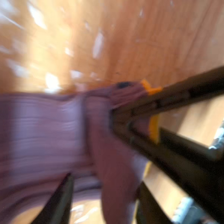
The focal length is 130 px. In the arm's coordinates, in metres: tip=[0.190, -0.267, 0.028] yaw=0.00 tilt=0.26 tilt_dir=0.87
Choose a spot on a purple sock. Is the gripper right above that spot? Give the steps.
Purple sock: pixel (45, 126)
Where the gripper would land: (97, 169)
Gap right in the picture: about -0.038 m
Gap up in the picture: about 0.039 m
Picture right, in the arm's axes = (cos(yaw), sin(yaw)) = (cos(0.00), sin(0.00)) = (1.000, 0.000)
Picture up, in the arm's axes = (-sin(yaw), cos(yaw)) = (0.000, 1.000)
Move = gap right * picture right + gap up * picture up = -0.038 * (1.000, 0.000) + 0.039 * (0.000, 1.000) = (-0.038, 0.039) m
Goal = tip + move = (0.190, -0.267) + (-0.038, 0.039) = (0.152, -0.228) m
Distance to move = sqrt((-0.038)^2 + 0.039^2) = 0.054 m
Lined up (within 0.02 m)? 0.054 >= 0.02, so no
